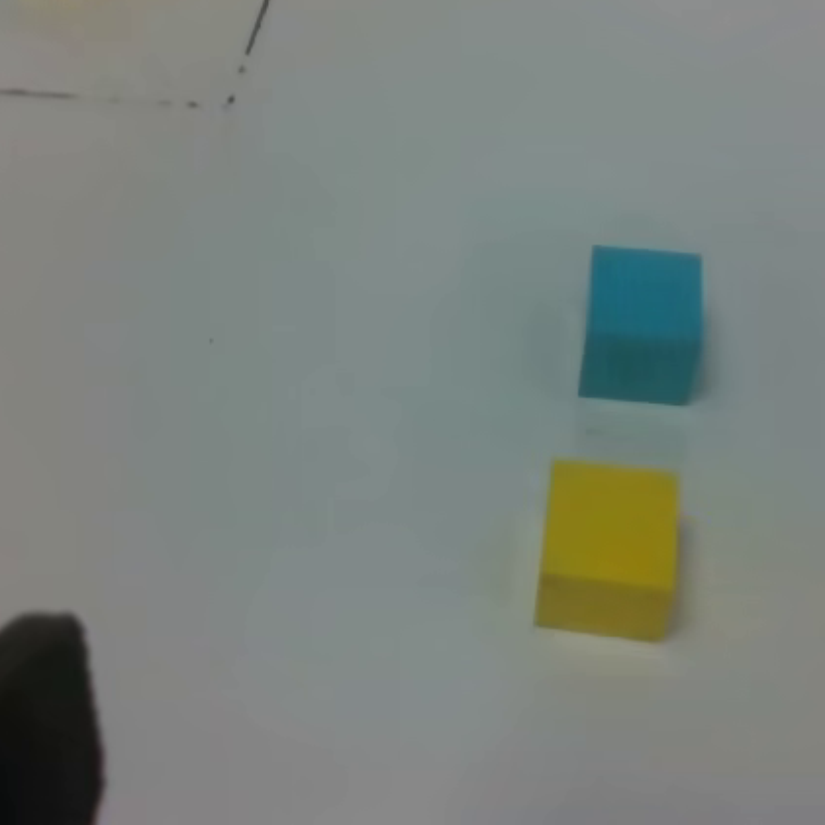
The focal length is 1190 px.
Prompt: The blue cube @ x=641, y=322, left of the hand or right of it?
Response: Right

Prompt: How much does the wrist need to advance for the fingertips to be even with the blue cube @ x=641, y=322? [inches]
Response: Roughly 10.9 inches

